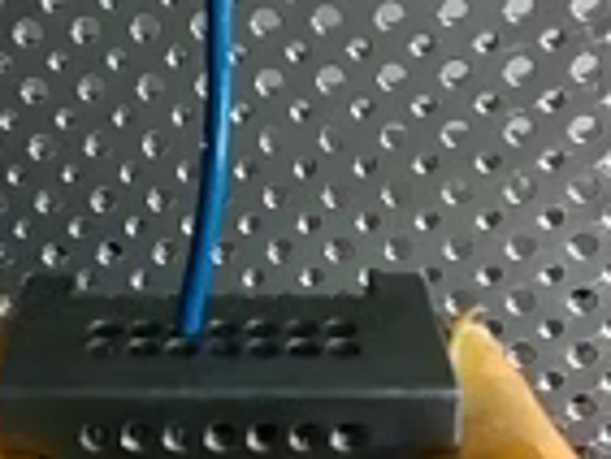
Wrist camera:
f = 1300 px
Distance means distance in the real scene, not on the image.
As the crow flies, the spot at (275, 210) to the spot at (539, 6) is 0.109 metres.
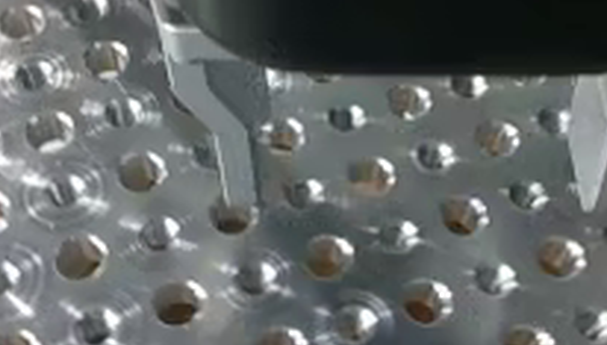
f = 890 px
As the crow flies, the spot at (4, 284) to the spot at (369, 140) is 0.074 metres.
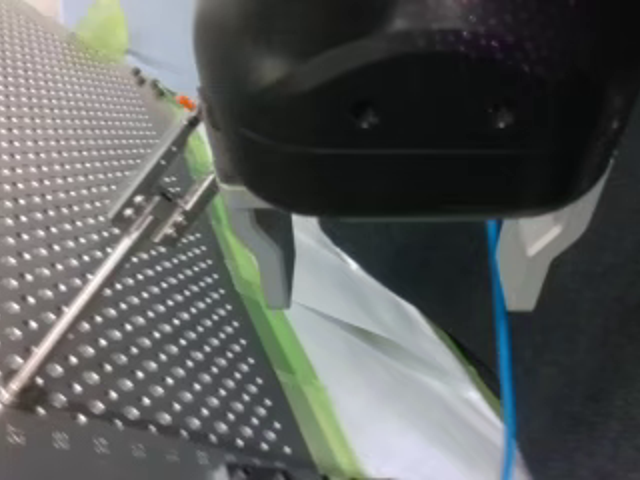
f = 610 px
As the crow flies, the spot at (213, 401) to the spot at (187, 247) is 0.181 metres.
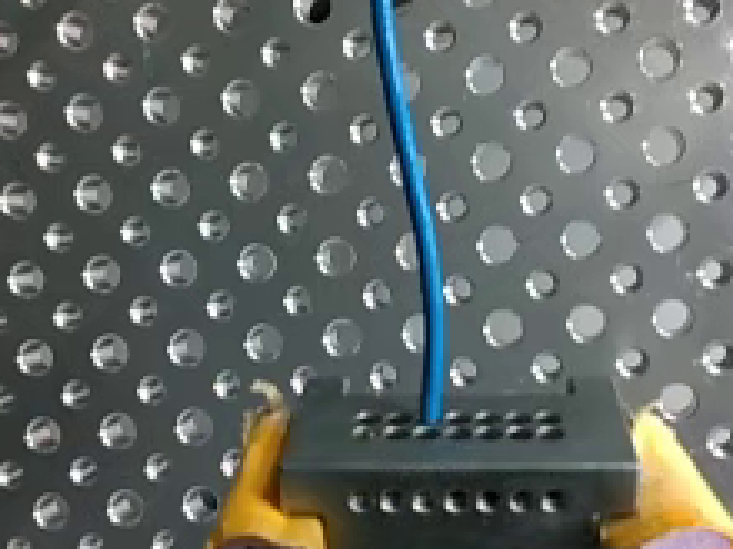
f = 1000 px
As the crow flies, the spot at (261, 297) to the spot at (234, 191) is 0.027 metres.
